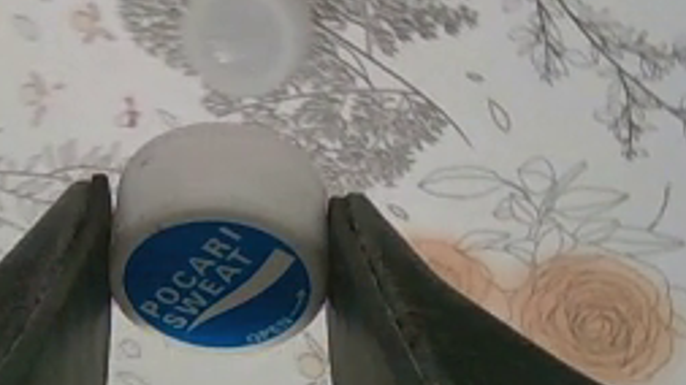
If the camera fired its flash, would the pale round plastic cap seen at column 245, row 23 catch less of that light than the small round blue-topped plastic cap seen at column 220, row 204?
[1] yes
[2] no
[1]
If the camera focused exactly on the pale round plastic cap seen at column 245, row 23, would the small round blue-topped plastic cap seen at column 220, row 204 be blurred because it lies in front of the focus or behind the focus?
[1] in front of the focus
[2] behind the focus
[1]
